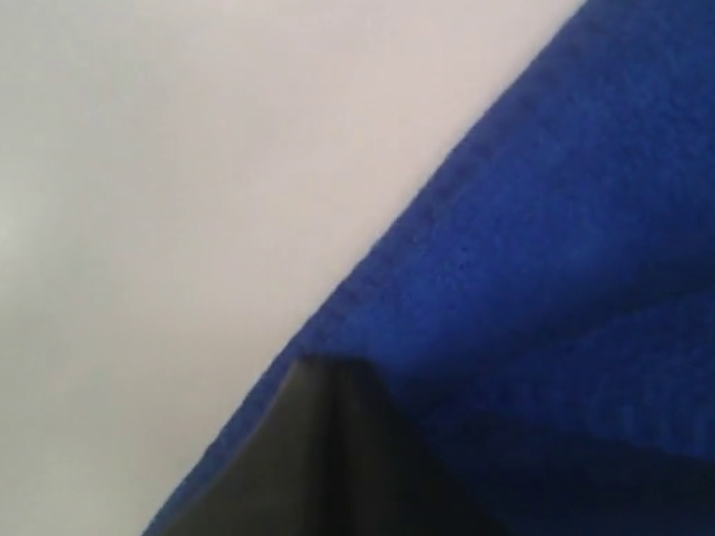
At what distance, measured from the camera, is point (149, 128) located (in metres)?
0.117

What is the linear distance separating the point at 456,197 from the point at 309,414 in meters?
0.042

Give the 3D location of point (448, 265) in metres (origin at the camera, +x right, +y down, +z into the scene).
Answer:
(0.015, 0.000, 0.112)

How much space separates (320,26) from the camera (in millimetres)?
107

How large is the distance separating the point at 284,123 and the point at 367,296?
0.107ft

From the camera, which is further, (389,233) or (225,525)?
(389,233)

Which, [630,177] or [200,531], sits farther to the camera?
[630,177]

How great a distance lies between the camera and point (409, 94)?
0.108m

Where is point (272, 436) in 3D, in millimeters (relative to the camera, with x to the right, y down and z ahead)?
(-11, 22, 89)

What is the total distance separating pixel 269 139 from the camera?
0.373 feet

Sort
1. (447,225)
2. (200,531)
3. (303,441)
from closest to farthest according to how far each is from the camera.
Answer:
(200,531) → (303,441) → (447,225)

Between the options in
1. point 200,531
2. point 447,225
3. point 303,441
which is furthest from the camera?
point 447,225

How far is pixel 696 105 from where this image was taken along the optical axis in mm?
99

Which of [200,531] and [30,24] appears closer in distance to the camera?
[200,531]

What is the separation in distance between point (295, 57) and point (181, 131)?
24 mm

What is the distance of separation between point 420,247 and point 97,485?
0.083 m

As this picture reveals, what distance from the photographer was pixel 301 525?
0.230 ft

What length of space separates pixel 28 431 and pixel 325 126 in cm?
8.8

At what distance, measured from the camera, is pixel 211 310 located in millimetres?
124

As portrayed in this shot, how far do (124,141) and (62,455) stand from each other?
0.066 metres

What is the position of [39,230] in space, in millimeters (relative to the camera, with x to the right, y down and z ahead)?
(-60, -7, 126)

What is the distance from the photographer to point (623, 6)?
9.9 centimetres

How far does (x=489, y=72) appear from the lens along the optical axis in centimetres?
10.5
